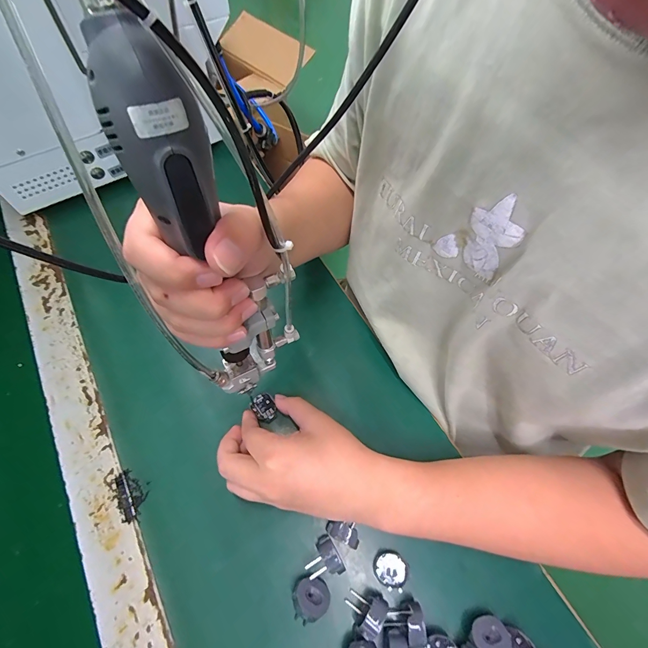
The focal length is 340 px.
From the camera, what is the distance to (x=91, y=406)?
0.354 meters

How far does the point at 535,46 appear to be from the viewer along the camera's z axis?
0.544ft

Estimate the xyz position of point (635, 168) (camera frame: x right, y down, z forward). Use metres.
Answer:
(0.140, -0.070, 0.152)

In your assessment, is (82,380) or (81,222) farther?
(81,222)

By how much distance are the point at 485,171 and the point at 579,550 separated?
0.966 ft

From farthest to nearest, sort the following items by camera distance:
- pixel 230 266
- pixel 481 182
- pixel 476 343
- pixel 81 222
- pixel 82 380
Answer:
pixel 81 222 > pixel 82 380 > pixel 476 343 > pixel 481 182 > pixel 230 266

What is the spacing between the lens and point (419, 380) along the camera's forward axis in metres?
0.354

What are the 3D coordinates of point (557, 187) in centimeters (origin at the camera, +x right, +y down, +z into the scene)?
(12.4, -7.2, 18.0)

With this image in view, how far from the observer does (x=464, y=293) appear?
0.277 m

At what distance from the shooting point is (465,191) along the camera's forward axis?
22.5 cm

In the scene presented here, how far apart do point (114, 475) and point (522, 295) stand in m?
0.382

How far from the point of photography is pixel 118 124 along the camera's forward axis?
123mm

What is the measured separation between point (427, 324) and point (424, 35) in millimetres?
217

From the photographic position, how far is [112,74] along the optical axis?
0.116 meters

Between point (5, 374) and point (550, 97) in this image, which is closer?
point (550, 97)

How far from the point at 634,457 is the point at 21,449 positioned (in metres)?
0.569

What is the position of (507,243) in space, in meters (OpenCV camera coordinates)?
(0.118, -0.052, 0.219)

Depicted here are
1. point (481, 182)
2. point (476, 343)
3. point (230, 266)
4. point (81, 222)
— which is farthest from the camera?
point (81, 222)

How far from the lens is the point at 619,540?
260 millimetres

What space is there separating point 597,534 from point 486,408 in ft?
0.386

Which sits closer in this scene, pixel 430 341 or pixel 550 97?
pixel 550 97

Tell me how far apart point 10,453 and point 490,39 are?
532mm

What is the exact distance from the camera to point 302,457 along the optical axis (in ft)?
0.904
